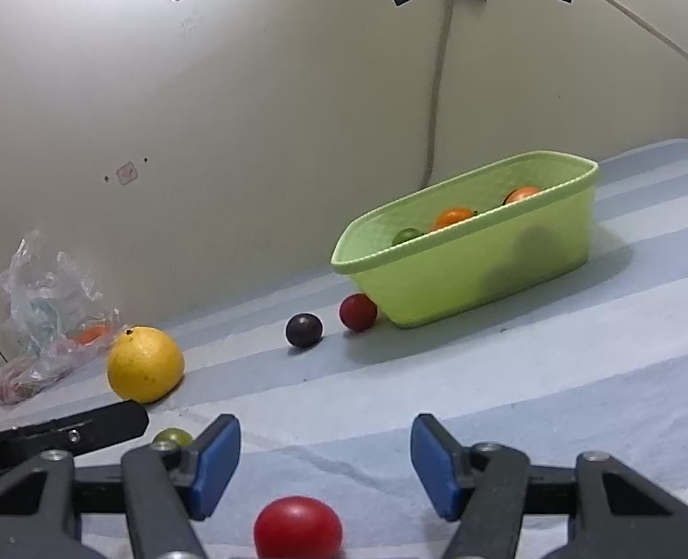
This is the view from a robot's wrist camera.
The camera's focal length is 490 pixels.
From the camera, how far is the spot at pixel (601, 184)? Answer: roughly 41.1 centimeters
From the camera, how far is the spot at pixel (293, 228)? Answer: roughly 61.6 centimeters
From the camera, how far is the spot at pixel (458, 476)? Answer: roughly 8.6 centimeters
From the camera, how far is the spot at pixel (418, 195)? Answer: roughly 42.6 centimeters
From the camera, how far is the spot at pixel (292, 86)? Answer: roughly 54.7 centimeters
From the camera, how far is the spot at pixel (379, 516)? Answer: roughly 16.4 centimeters
